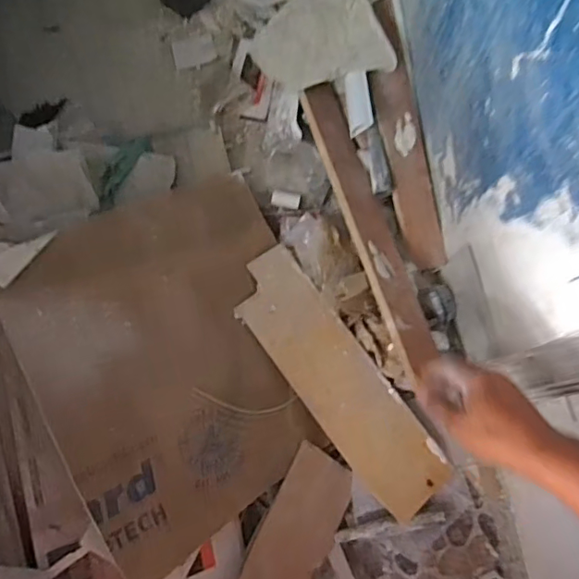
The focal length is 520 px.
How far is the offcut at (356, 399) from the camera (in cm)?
72.2
